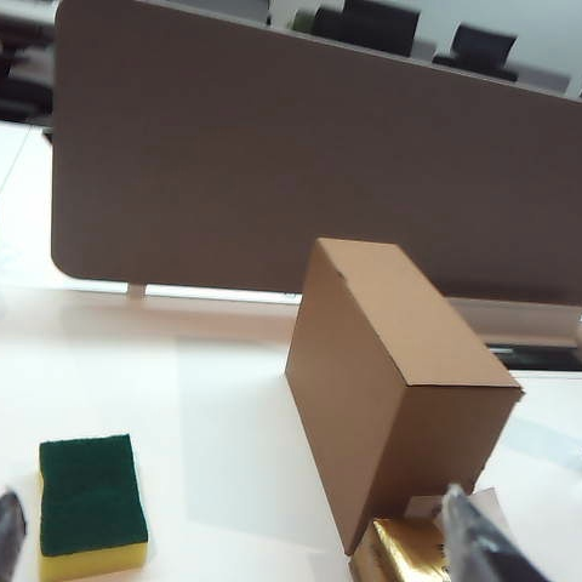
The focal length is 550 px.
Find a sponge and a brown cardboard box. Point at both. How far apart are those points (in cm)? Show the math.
Sponge: at (91, 528), depth: about 38.0 cm
Brown cardboard box: at (404, 399), depth: about 36.6 cm
Difference in the image plane: about 23.1 cm
Depth difference = 38.0 - 36.6 = 1.4 cm
Total distance = sqrt(difference in the image plane^2 + depth difference^2) = sqrt(23.1^2 + 1.4^2) = 23.1 cm
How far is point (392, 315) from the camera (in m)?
0.44
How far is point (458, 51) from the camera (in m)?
2.98
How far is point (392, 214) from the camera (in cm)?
72.2
